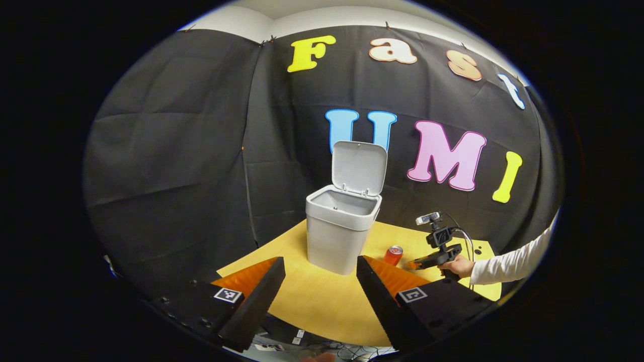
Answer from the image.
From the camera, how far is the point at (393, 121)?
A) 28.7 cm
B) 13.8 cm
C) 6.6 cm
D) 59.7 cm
D
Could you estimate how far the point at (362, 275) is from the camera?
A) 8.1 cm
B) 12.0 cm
B
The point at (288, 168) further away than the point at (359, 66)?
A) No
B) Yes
B
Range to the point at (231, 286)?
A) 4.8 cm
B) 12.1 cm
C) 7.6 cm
C
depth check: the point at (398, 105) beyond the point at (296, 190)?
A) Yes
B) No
B
